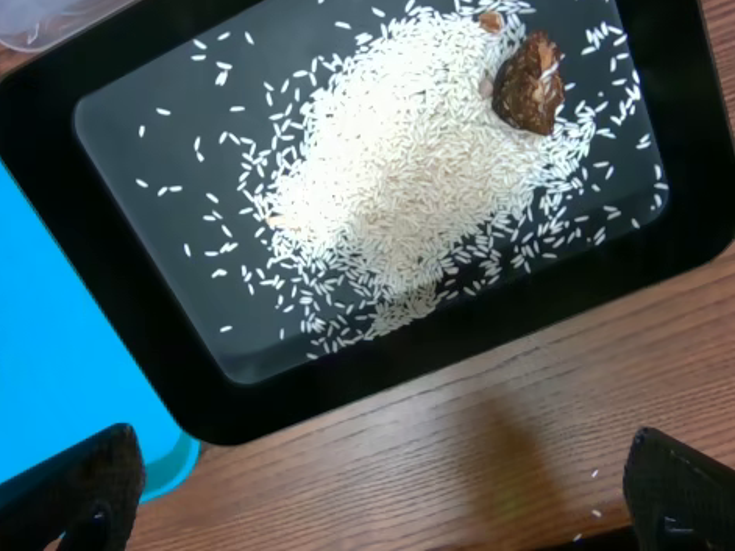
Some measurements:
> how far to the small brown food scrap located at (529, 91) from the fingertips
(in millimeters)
160 mm in a straight line.
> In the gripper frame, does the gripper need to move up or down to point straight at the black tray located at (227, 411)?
It's down.
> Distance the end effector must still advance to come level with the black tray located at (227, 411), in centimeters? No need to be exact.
14 cm.
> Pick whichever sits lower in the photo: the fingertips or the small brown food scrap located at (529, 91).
The fingertips are lower in the photo.
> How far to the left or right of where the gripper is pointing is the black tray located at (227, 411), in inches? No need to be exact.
Maybe 3 in to the left.
